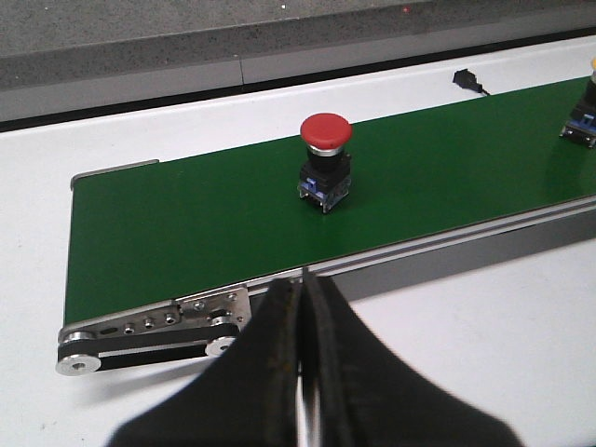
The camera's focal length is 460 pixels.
[INFO] pixel <450, 33> observed depth: 64.5 centimeters
[INFO] pixel <38, 410> observed depth: 34.9 centimeters
[INFO] pixel <160, 194> observed depth: 40.4 centimeters
[INFO] pixel <396, 349> observed depth: 38.1 centimeters
